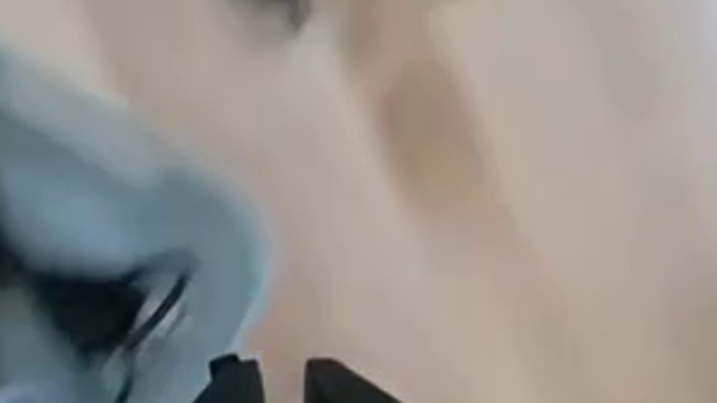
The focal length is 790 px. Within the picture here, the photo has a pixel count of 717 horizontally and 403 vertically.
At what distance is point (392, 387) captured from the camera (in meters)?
0.348

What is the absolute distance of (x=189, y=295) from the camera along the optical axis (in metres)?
0.296

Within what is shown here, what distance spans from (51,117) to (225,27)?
0.083 metres

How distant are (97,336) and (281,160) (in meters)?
0.108

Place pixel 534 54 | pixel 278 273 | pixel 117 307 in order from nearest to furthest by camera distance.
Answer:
pixel 117 307
pixel 278 273
pixel 534 54

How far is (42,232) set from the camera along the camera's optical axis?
28.3 centimetres

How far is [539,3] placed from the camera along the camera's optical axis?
15.27 inches

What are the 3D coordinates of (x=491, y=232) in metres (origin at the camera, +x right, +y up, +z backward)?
(0.058, -0.015, -0.367)

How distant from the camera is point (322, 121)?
0.341 meters

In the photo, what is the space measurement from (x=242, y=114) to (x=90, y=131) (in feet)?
0.212

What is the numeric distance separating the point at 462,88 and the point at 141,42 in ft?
0.477

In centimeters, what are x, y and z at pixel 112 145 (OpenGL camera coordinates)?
(-9.9, 2.3, -30.2)

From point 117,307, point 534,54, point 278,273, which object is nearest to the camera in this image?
point 117,307

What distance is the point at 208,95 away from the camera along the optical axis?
323mm

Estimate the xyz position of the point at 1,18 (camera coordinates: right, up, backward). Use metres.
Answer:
(-0.141, 0.073, -0.292)

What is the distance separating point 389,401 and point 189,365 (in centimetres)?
21.6

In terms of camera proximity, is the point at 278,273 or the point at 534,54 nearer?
the point at 278,273

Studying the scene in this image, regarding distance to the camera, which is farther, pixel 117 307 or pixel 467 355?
pixel 467 355

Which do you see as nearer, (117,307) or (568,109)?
(117,307)

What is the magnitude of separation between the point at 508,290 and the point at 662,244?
0.089 meters

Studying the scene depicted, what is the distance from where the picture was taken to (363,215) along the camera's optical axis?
13.57 inches

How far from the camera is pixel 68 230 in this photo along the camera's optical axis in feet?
0.942

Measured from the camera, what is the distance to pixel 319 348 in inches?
13.23
